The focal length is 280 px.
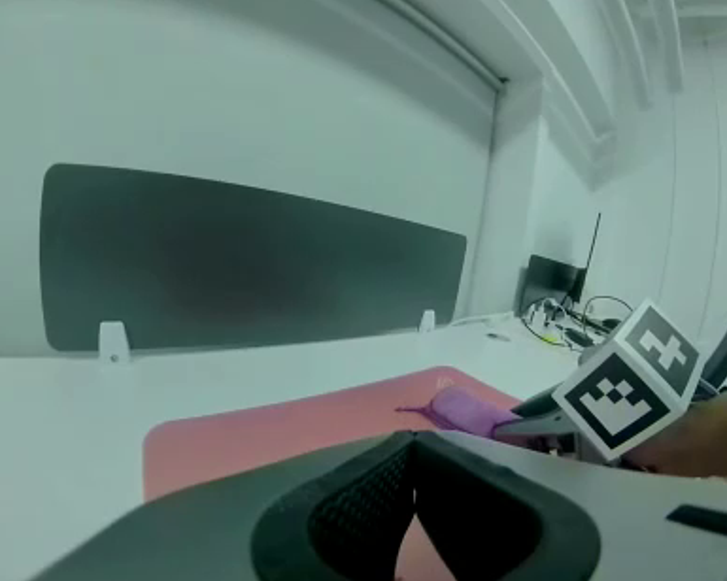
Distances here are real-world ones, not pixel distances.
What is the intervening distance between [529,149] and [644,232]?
117.9 centimetres

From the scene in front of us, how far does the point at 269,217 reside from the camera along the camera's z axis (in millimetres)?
413

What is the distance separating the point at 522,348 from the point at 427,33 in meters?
1.085

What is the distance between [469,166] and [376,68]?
523 mm

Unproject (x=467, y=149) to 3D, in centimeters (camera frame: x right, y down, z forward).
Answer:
(39.8, -56.4, 101.1)

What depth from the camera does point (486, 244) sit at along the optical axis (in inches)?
43.71

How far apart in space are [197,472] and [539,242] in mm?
1340

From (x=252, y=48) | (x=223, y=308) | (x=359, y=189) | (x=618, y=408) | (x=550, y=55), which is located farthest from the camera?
(x=550, y=55)

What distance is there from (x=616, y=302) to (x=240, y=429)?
6.904 feet

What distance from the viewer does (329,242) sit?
478mm

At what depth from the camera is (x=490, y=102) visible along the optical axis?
103.2cm

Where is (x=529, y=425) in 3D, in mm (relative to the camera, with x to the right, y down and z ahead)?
(144, 122, 211)

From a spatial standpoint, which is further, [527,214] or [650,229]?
[650,229]

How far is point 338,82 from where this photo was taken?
2.251 feet

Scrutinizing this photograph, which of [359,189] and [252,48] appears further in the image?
[359,189]

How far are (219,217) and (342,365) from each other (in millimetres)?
281

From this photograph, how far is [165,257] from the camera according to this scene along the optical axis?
1.141 ft

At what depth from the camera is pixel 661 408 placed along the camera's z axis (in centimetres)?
10.1

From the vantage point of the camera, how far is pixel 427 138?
2.934 ft

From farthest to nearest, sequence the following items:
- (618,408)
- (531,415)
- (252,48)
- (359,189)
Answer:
(359,189) > (252,48) > (531,415) > (618,408)

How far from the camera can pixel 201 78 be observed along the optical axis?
1.696 ft

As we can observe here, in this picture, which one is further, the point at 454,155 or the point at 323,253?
the point at 454,155

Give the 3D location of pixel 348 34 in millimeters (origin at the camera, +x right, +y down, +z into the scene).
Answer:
(-68, -725, 657)
